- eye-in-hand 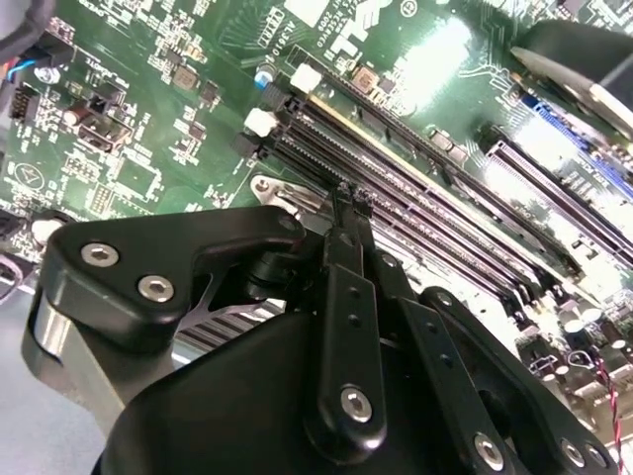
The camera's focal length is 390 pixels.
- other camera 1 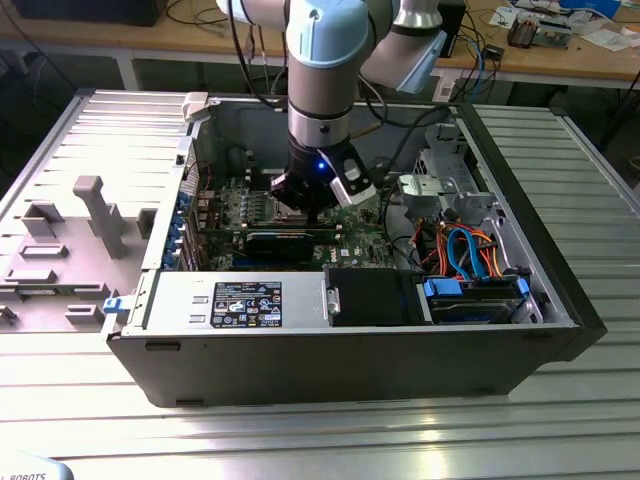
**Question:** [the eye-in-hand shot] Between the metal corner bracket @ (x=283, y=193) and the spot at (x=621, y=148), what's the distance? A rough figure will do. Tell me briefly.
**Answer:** Just about 11 centimeters.

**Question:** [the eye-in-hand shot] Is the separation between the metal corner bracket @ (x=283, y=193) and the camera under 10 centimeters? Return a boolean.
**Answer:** false

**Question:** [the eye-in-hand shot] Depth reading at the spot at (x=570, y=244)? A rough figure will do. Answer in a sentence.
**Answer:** It's 17 centimeters away.

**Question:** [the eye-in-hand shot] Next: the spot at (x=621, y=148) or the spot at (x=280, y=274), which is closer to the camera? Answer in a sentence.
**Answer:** The nearer one is the spot at (x=621, y=148).

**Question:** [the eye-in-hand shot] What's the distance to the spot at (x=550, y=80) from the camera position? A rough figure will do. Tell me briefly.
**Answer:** Maybe 10 centimeters.

